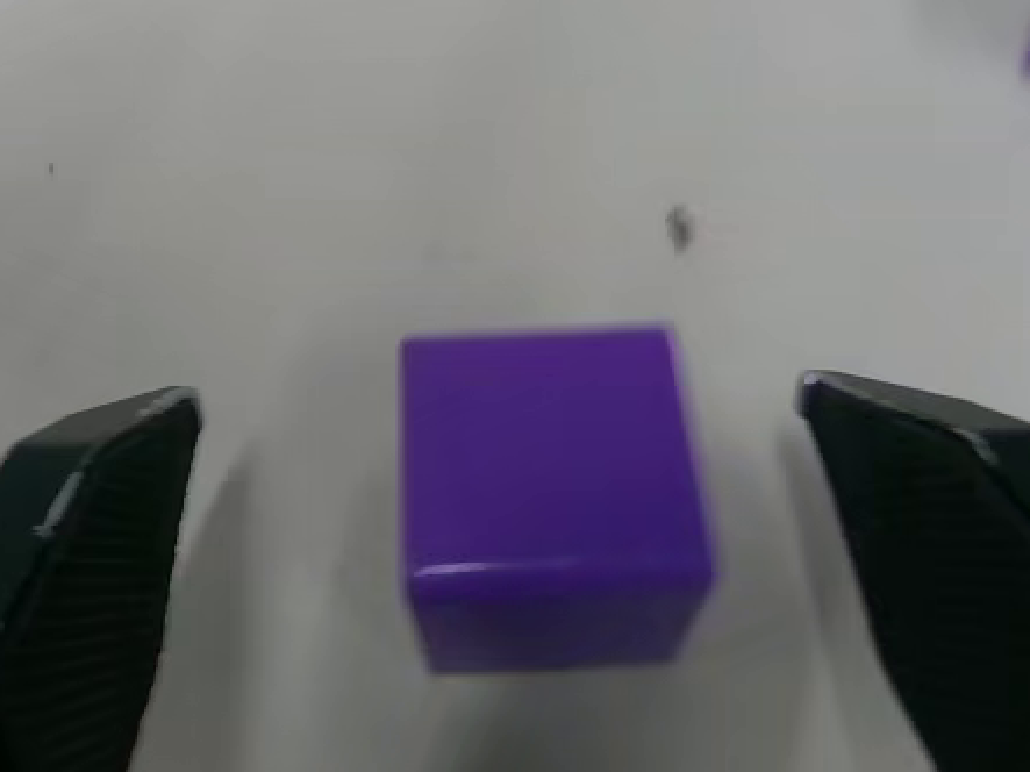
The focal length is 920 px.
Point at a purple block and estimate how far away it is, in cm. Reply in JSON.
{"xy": [547, 489], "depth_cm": 8.6}
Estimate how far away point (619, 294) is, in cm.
13.3
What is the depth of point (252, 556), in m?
0.12
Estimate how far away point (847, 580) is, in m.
0.11
